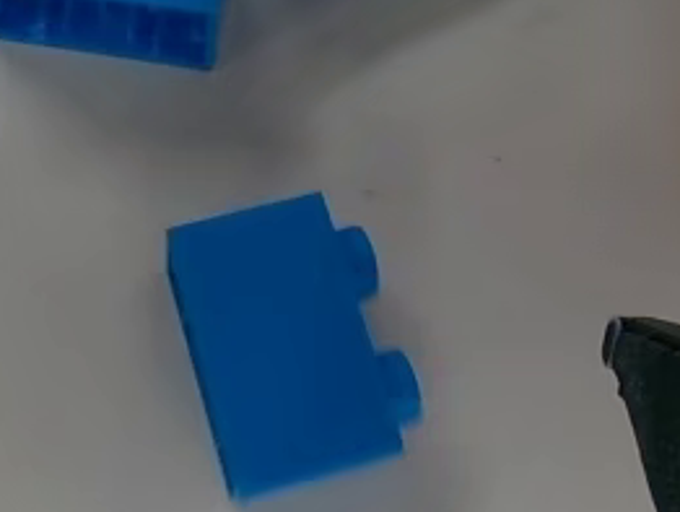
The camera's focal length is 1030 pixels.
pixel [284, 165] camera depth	14.4 cm
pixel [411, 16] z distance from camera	15.2 cm
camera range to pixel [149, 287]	13.5 cm
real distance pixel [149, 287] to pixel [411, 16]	5.5 cm
